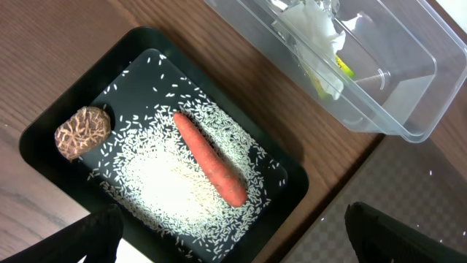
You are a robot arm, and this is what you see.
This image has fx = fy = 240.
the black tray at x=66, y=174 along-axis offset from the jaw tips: 146 mm
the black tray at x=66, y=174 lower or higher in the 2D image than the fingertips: higher
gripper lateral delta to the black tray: left 190 mm
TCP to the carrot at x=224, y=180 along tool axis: 154 mm
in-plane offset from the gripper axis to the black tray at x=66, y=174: left 190 mm and down 87 mm
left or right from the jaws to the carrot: left
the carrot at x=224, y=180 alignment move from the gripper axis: left 11 mm and down 100 mm
